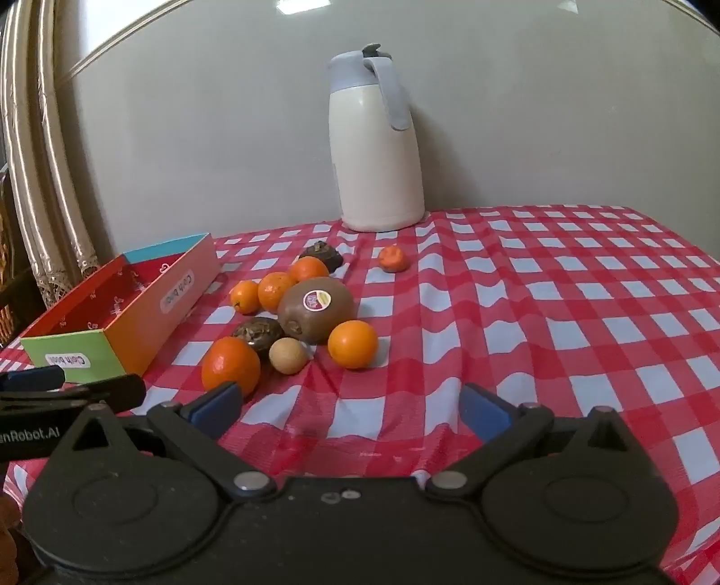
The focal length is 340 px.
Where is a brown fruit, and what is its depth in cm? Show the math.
Position in the image: (316, 305)
Edge pixels: (286, 332), (343, 285)
Span in the image = √((343 − 286)² + (332 − 285)²) = 74 px
True span ≈ 5.4 cm
Depth = focal length × true span ÷ span in the image = 340 × 5.4 ÷ 74 = 24.8 cm
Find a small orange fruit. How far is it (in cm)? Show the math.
Position in the image: (353, 340)
Edge pixels: (327, 344), (377, 344)
Span in the image = 377 − 327 = 50 px
True span ≈ 3.1 cm
Depth = focal length × true span ÷ span in the image = 340 × 3.1 ÷ 50 = 21.1 cm
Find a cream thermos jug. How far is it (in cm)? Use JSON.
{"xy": [373, 143], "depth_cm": 38.9}
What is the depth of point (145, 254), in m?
0.41
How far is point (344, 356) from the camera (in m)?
0.20
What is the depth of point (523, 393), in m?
0.16
